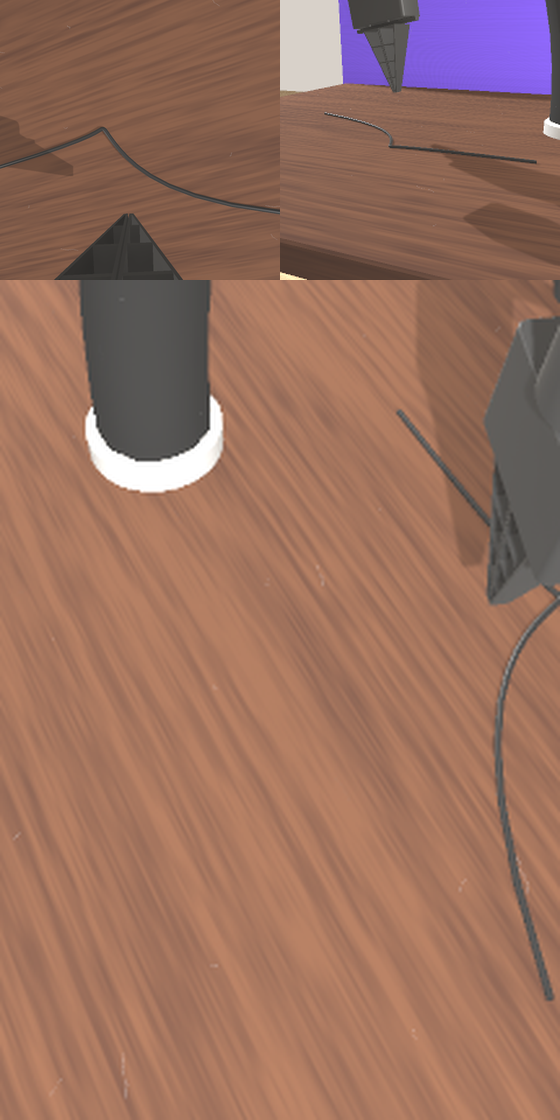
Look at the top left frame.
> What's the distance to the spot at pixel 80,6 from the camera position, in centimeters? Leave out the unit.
18.7
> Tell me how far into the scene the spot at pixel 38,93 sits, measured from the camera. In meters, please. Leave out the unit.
0.206
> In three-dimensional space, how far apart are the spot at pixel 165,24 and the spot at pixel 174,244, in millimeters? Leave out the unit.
216
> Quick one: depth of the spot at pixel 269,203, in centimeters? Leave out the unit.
18.8
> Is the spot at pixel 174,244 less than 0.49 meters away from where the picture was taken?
yes
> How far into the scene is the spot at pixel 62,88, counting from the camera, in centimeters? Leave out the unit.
20.2
